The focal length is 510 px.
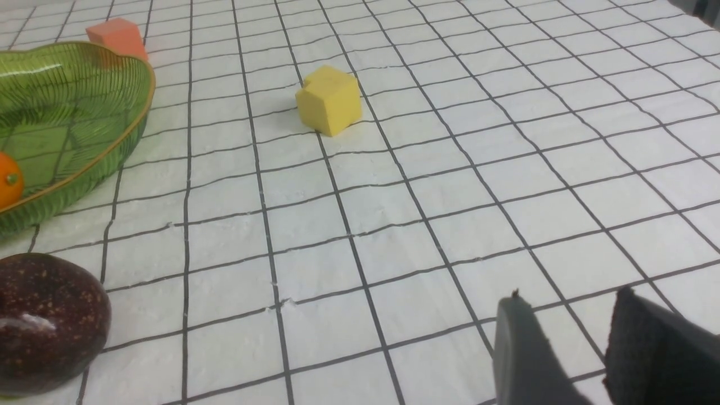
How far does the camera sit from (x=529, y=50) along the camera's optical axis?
475 mm

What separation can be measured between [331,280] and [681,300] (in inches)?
7.27

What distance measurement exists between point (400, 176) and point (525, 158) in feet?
0.294

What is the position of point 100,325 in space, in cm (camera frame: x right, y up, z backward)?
(-13.0, -5.5, -24.8)

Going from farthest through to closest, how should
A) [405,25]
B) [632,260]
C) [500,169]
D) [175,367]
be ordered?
[405,25], [500,169], [632,260], [175,367]

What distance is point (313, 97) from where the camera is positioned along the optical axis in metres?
0.376

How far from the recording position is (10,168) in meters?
0.339

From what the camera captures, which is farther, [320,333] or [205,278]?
[205,278]

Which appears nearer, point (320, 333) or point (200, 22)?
point (320, 333)

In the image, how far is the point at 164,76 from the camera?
482 millimetres

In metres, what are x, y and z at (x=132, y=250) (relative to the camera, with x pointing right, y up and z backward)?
(-0.148, -0.024, -0.318)

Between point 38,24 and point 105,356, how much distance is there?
1.636 feet

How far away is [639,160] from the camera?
35.0cm

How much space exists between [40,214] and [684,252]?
0.384 meters

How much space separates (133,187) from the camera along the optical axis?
0.363m

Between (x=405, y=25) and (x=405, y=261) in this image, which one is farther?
(x=405, y=25)

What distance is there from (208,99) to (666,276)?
0.370 m

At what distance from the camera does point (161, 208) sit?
0.345m

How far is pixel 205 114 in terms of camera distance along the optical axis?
42.9 centimetres

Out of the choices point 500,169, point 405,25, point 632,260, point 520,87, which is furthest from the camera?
point 405,25

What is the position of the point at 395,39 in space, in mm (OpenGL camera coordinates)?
(24, 173, -512)

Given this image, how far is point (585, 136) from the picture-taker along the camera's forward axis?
1.223ft

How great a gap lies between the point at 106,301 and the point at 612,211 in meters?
0.291
